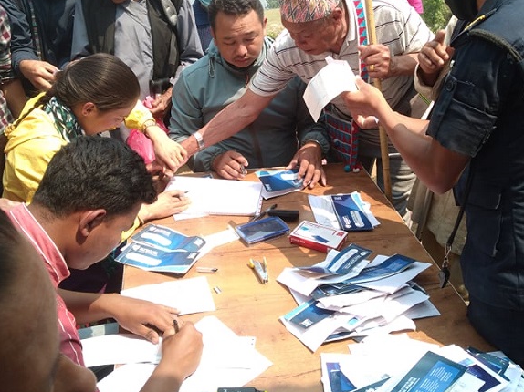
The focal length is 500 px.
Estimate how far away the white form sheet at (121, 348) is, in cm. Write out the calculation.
Edges: (82, 351), (160, 347)
True span ~ 23.0 cm
Span in pixels = sqrt((160 - 82)**2 + (351 - 347)**2) = 78 px
Depth = focal length * true span / span in pixels = 500 * 23.0 / 78 = 147.4 cm
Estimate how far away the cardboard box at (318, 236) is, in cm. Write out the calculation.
Edges: (292, 230), (342, 244)
True span ~ 20.4 cm
Span in pixels = sqrt((342 - 292)**2 + (244 - 230)**2) = 52 px
Depth = focal length * true span / span in pixels = 500 * 20.4 / 52 = 196.2 cm
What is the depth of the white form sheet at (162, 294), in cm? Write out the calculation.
Edges: (121, 294), (208, 282)
True span ~ 29.8 cm
Span in pixels = sqrt((208 - 121)**2 + (294 - 282)**2) = 88 px
Depth = focal length * true span / span in pixels = 500 * 29.8 / 88 = 169.3 cm
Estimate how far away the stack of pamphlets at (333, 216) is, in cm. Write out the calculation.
Edges: (308, 196), (379, 224)
True span ~ 33.0 cm
Span in pixels = sqrt((379 - 308)**2 + (224 - 196)**2) = 76 px
Depth = focal length * true span / span in pixels = 500 * 33.0 / 76 = 217.1 cm
